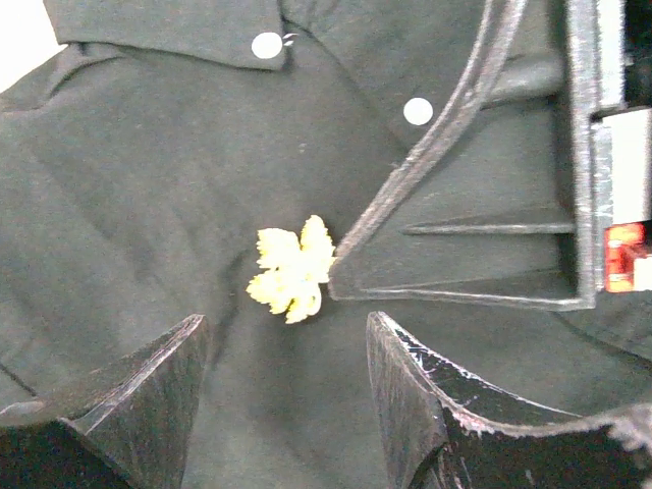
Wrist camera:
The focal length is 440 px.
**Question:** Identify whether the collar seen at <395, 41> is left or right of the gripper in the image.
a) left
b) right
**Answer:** b) right

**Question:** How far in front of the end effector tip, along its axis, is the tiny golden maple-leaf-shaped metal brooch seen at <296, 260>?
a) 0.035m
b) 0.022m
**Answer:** a) 0.035m

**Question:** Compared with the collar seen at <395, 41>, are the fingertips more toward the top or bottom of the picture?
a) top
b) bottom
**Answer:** b) bottom

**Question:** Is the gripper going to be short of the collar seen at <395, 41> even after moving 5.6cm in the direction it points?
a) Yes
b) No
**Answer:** a) Yes

